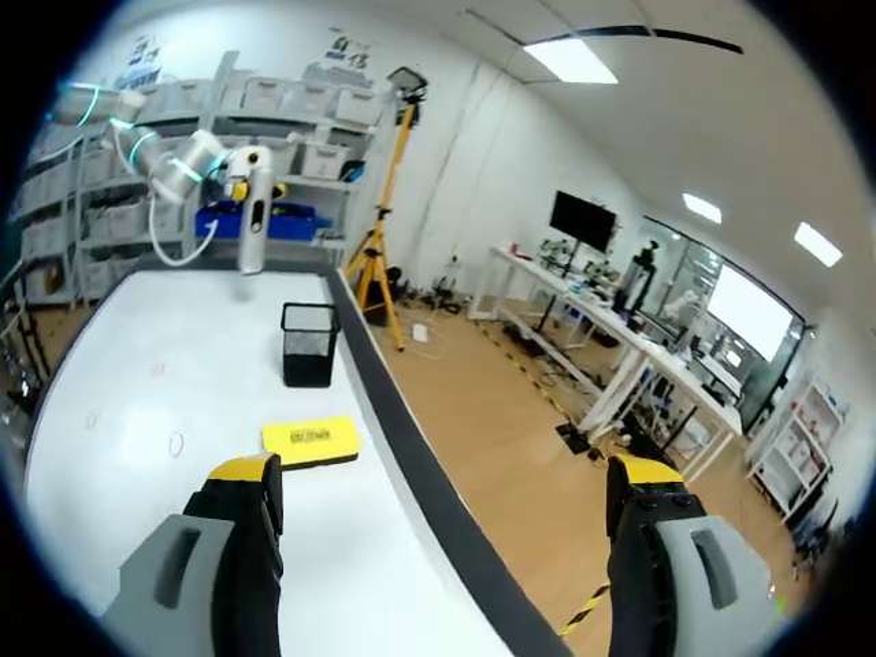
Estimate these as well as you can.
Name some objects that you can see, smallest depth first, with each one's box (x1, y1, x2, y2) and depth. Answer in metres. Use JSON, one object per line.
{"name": "yellow whiteboard eraser", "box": [261, 417, 360, 469], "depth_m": 0.286}
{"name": "black mesh pen holder", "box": [281, 302, 339, 387], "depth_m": 0.328}
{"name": "white storage bin", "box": [256, 137, 298, 177], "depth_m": 1.256}
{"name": "white storage bin", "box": [335, 86, 382, 126], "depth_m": 1.279}
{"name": "white workbench", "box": [468, 246, 742, 482], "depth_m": 1.410}
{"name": "white storage bin", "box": [301, 142, 349, 181], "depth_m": 1.413}
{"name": "yellow tripod", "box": [345, 103, 416, 352], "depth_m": 1.816}
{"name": "black monitor", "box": [550, 192, 616, 253], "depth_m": 2.056}

